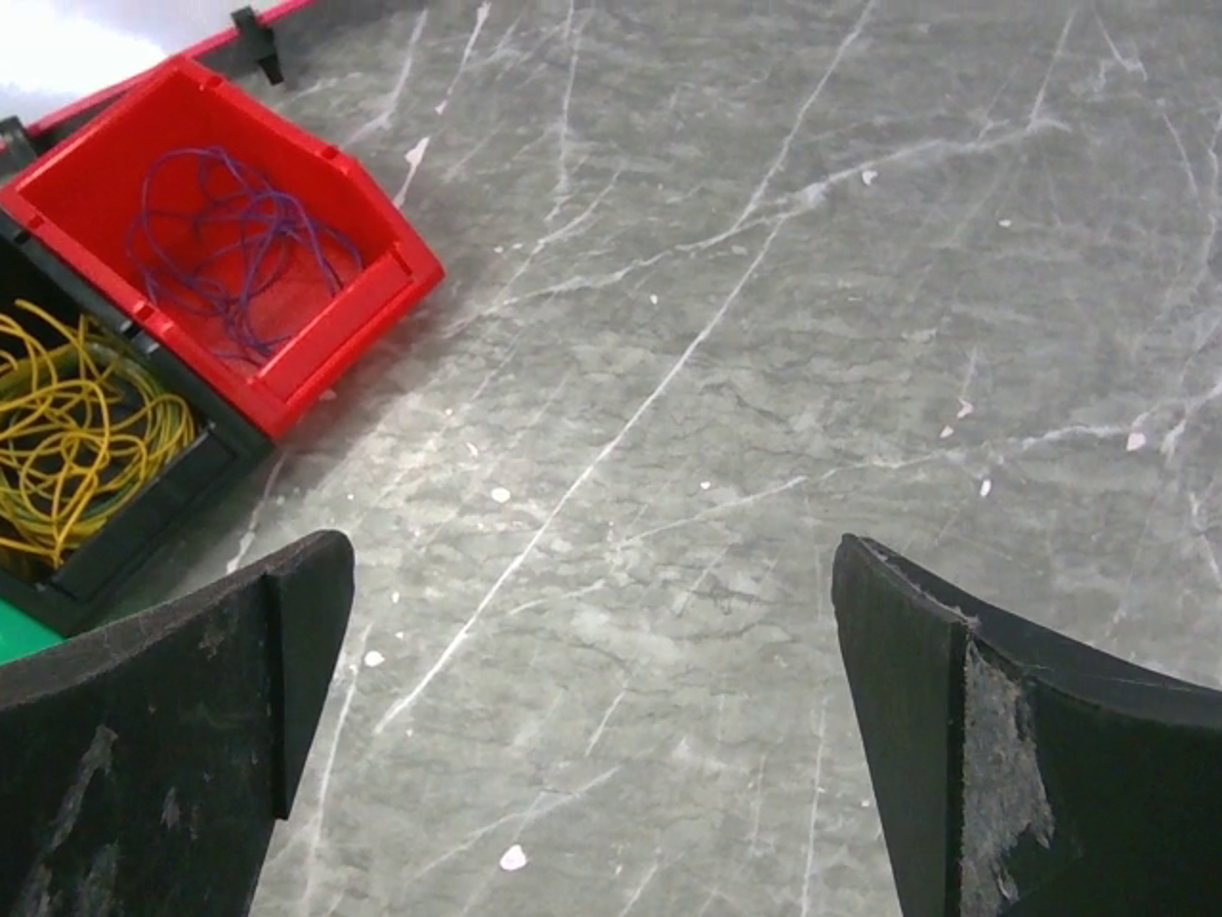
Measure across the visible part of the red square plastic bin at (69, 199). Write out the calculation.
Real span ≈ 12.1 cm
Edges: (143, 325), (308, 132)
Apparent span = sqrt((308 - 143)^2 + (325 - 132)^2) = 254 px
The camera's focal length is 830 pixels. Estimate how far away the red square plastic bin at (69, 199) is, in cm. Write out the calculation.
Depth = focal length * real span / apparent span = 830 * 12.1 / 254 = 39.5 cm
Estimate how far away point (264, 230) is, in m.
0.47
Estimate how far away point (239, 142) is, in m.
0.44
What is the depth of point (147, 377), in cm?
42.5
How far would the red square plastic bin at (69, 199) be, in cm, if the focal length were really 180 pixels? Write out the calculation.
Depth = focal length * real span / apparent span = 180 * 12.1 / 254 = 8.6 cm
